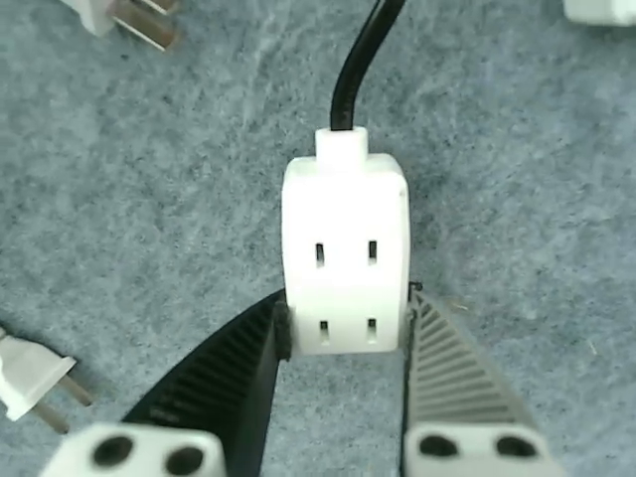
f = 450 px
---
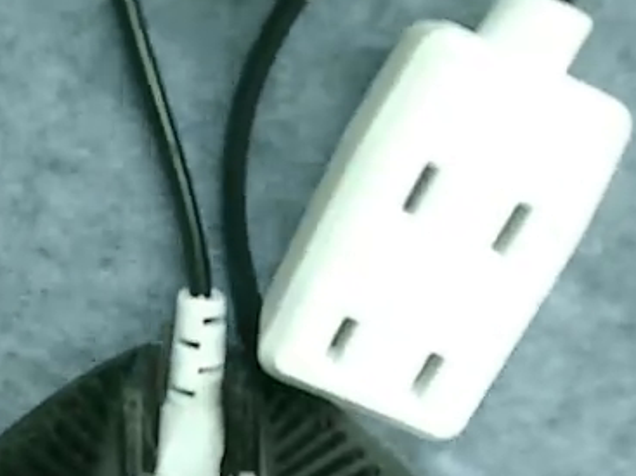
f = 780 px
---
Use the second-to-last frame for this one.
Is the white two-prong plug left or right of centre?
left
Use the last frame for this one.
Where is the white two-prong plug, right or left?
left
